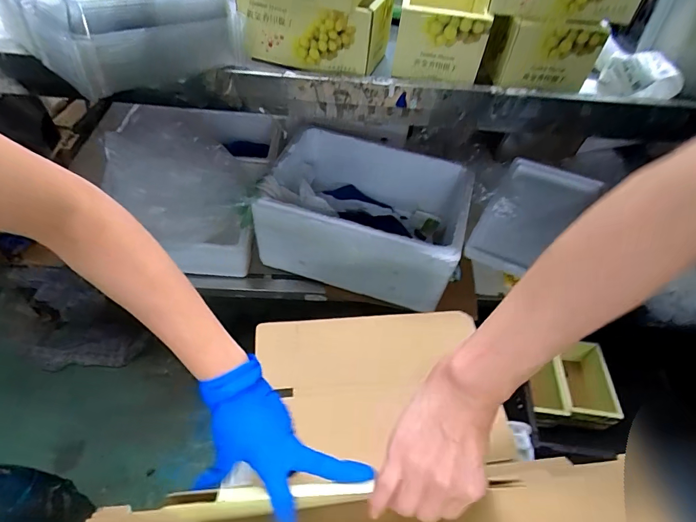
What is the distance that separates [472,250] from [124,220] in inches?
42.30

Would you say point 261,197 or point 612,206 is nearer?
point 612,206

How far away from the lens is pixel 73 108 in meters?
1.722

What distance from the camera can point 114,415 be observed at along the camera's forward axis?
3.829 ft

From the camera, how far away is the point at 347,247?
102.8cm

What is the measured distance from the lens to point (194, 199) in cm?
103.1

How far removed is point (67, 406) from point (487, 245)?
136.1 centimetres

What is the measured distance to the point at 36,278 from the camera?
113.9 cm

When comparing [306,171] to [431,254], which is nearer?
[431,254]

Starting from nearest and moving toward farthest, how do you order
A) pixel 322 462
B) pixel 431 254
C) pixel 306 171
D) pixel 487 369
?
pixel 487 369, pixel 322 462, pixel 431 254, pixel 306 171

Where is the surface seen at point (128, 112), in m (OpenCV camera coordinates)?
(-0.693, -0.467, 1.254)

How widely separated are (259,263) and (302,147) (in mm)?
453

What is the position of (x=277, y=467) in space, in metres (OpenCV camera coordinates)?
(-0.063, 0.186, 0.358)

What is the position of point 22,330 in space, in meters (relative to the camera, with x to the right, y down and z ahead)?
(-1.067, 0.228, 1.307)

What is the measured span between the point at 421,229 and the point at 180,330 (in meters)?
1.142

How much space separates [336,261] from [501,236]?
21.59 inches

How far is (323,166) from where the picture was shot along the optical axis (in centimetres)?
145.6

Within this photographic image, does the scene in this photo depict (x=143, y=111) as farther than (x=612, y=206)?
Yes

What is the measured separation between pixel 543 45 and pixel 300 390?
724 millimetres

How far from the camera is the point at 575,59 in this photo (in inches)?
27.76

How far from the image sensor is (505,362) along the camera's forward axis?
1.044ft

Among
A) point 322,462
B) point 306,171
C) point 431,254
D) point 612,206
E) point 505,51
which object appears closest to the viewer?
point 612,206

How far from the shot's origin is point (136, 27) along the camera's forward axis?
0.632 m
